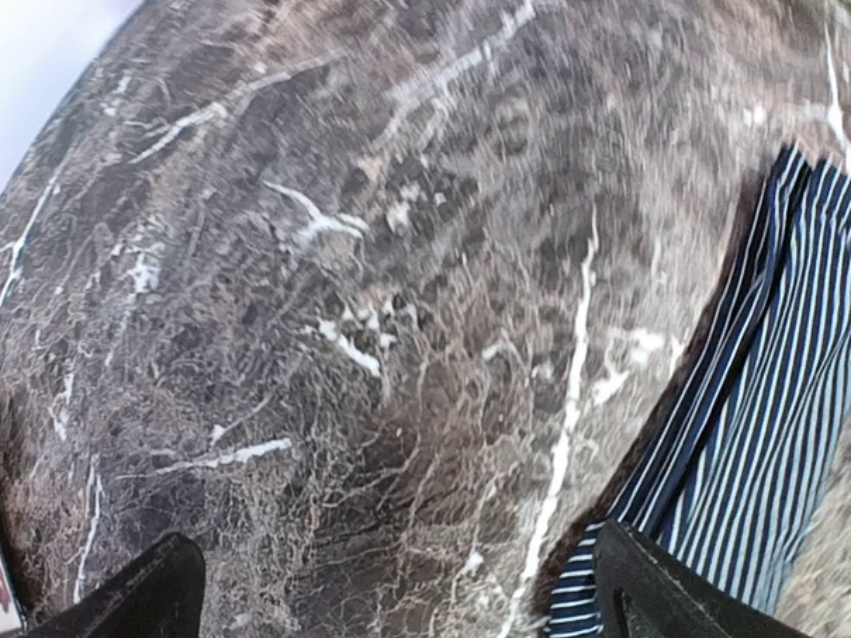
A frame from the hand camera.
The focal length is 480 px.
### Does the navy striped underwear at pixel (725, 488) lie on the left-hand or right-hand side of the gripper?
Right

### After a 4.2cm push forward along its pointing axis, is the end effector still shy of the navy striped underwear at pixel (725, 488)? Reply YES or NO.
YES

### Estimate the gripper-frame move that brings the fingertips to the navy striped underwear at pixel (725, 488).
13.8cm to the right; 4.7cm down; 5.2cm forward

